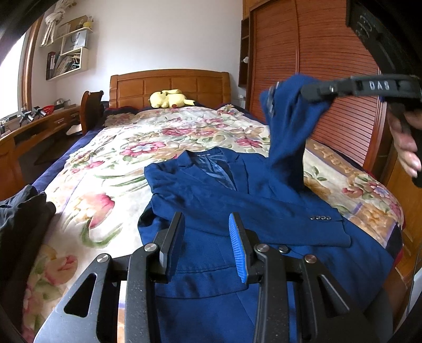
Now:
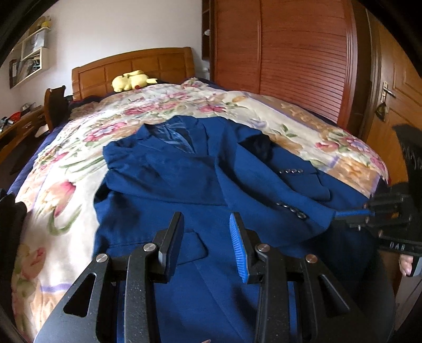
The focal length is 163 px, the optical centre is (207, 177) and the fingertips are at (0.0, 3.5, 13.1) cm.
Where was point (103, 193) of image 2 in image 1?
[148, 217]
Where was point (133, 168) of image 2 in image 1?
[179, 198]
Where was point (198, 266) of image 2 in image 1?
[240, 297]
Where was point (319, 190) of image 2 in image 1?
[341, 237]
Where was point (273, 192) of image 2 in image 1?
[301, 235]
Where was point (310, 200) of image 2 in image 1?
[332, 245]
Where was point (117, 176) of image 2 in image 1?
[163, 203]
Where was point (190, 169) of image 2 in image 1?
[233, 207]
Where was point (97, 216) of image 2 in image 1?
[141, 240]
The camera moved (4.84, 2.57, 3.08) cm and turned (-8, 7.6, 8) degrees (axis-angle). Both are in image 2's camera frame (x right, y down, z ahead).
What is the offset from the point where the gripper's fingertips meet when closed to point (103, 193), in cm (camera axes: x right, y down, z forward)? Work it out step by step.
Same point in image 1: (148, 217)
Lens distortion: too large to triangulate
Estimated depth ≈ 25.7 cm
Right of the camera ≈ -19.1 cm
Down from the camera ≈ 2.9 cm
Offset = (right, down, depth) - fingertips = (-19.1, 2.9, 25.7) - (0.0, 3.5, 13.1) = (-19.1, -0.6, 12.6) cm
Would the fingertips close on that exact spot? no
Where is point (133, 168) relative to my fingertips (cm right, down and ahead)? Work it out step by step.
Same point in image 1: (179, 198)
Lens distortion: too large to triangulate
Estimated depth ≈ 30.6 cm
Right of the camera ≈ -14.8 cm
Down from the camera ≈ -1.8 cm
Offset = (right, down, depth) - fingertips = (-14.8, -1.8, 30.6) - (0.0, 3.5, 13.1) = (-14.8, -5.3, 17.5) cm
Would the fingertips close on that exact spot? no
